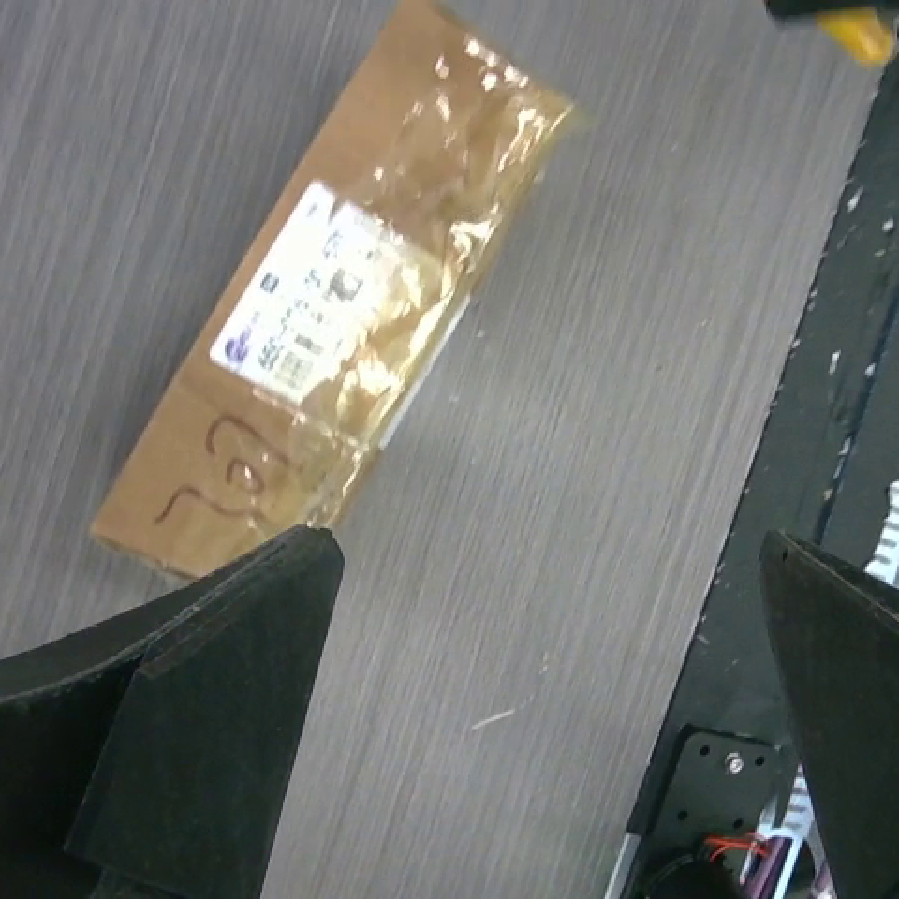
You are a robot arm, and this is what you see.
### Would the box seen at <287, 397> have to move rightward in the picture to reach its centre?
yes

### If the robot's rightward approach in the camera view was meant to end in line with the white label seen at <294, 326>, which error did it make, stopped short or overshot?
overshot

